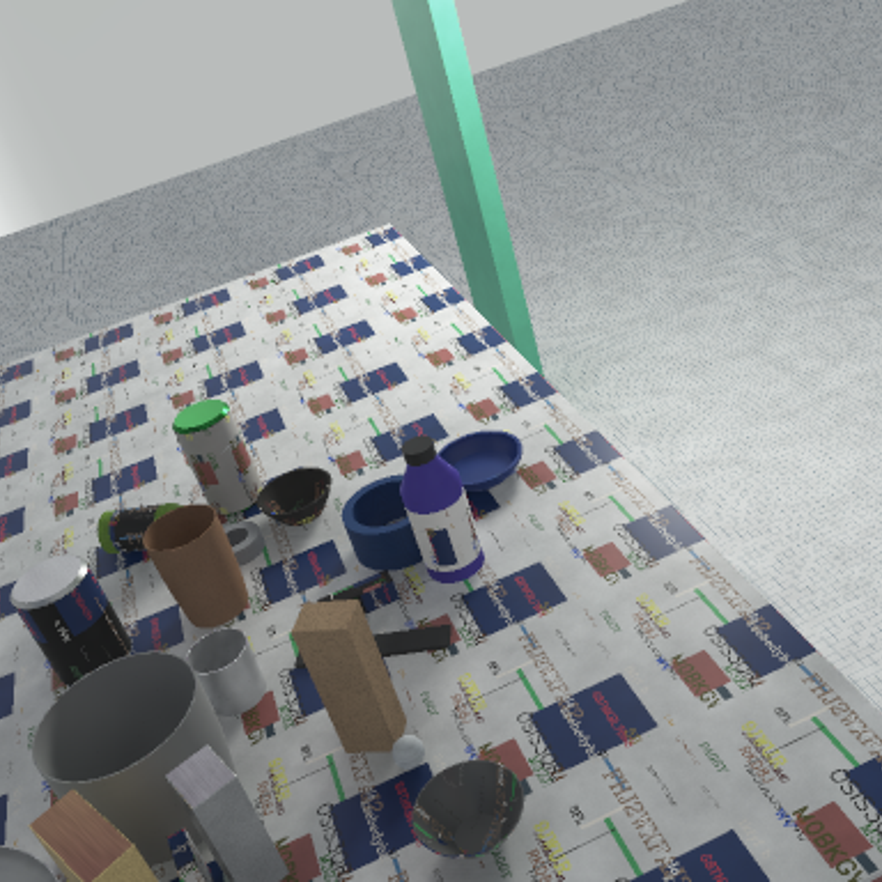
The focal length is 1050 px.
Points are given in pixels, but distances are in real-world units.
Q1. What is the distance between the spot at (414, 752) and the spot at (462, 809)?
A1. 6.4 cm.

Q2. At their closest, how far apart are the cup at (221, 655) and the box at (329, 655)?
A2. 10.3 cm.

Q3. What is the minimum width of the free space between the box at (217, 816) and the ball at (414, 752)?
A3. 10.9 cm.

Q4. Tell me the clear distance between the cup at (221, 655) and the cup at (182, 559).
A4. 7.6 cm.

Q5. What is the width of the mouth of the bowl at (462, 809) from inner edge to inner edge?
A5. 7.9 cm.

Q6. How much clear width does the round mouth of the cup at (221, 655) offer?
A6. 5.3 cm.

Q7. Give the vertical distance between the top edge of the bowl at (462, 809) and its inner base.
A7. 3.1 cm.

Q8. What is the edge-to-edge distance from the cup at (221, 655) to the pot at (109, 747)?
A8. 2.8 cm.

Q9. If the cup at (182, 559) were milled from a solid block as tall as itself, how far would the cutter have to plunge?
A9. 10.1 cm.

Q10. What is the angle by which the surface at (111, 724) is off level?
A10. 86°.

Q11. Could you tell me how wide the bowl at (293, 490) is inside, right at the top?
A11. 8.0 cm.

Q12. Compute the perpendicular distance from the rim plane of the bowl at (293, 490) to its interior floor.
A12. 2.9 cm.

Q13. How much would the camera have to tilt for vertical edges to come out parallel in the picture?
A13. 31°.

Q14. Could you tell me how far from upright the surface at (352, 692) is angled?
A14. 0°.

